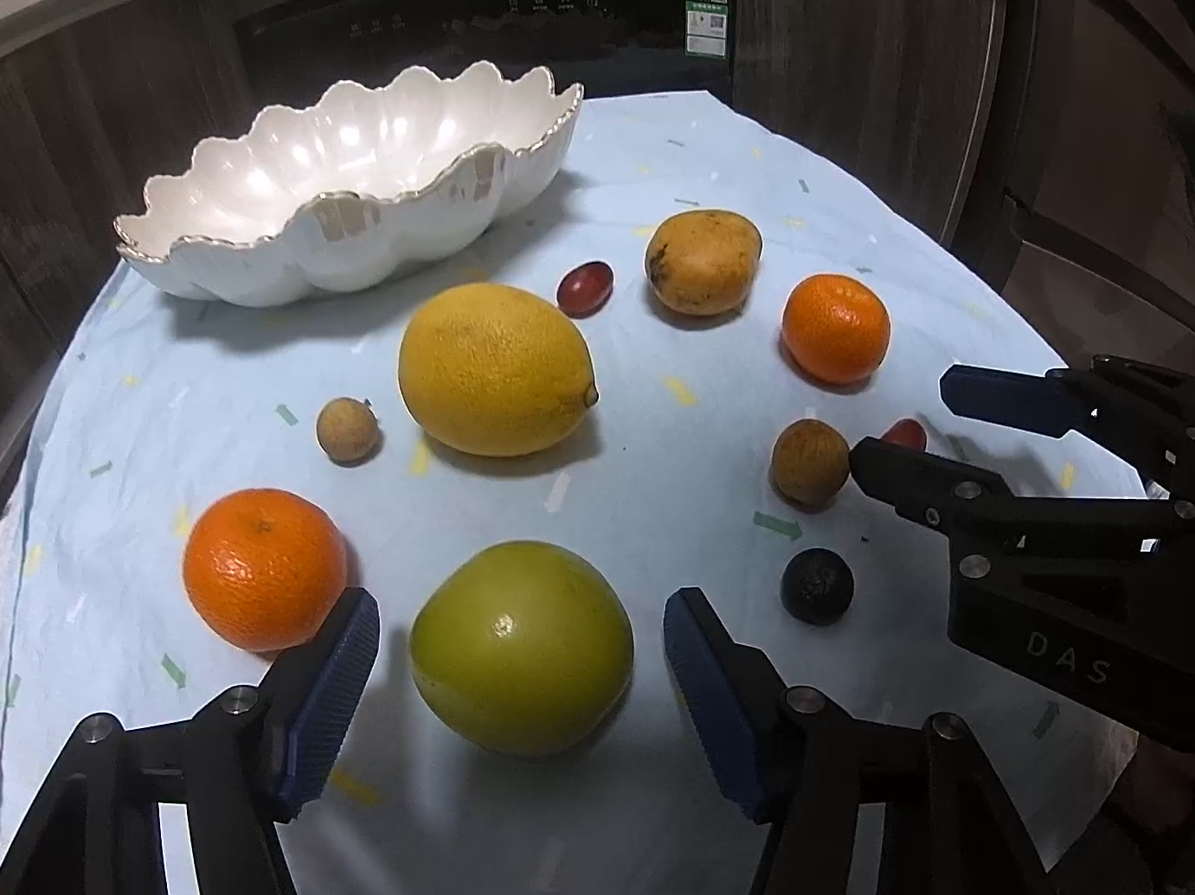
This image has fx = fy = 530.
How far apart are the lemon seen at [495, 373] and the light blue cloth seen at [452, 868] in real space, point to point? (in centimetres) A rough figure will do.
Roughly 13 centimeters.
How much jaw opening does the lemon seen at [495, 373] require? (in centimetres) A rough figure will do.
It's about 6 centimeters across.
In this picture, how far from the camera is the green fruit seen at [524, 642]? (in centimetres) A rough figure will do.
9 centimeters from the camera.
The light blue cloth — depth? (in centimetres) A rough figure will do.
About 10 centimeters.
